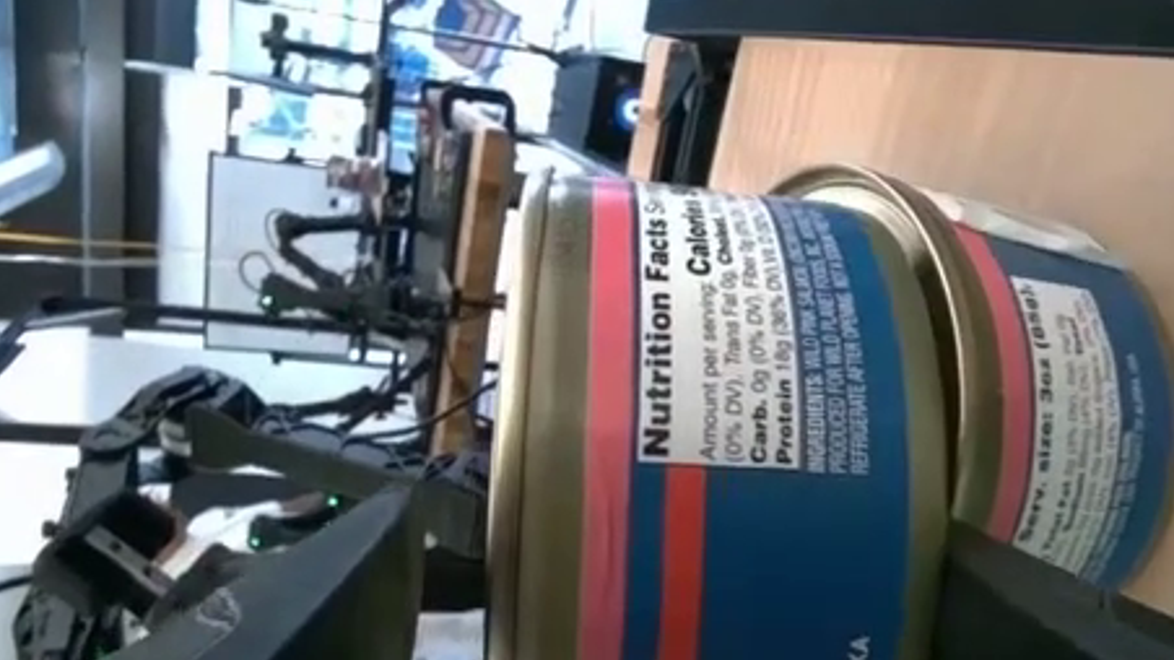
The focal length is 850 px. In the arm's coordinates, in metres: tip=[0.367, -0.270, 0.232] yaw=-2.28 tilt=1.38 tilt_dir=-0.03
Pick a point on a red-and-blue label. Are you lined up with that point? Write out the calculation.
Red-and-blue label: at (707, 466)
Where the gripper would land if lowered vertically: (1127, 577)
Gap right in the image ≈ 0.026 m (measured in the arm's xy plane; from this camera angle, the point appears left of the landing spot)
Gap up in the image ≈ -0.003 m
Image right, in the arm's axes = (cos(yaw), sin(yaw)) = (cos(-2.28), sin(-2.28)) = (-0.651, -0.759)
Image up, in the arm's axes = (-sin(yaw), cos(yaw)) = (0.759, -0.651)
Move = gap right × image right + gap up × image up = 0.026 × (-0.651, -0.759) + (-0.003) × (0.759, -0.651) = (-0.019, -0.018) m
Target = tip + move = (0.367, -0.270) + (-0.019, -0.018) = (0.348, -0.288) m
Length of the move = √((-0.019)² + (-0.018)²) = 0.026 m
Lined up (within 0.02 m)? 0.026 ≥ 0.02, so no
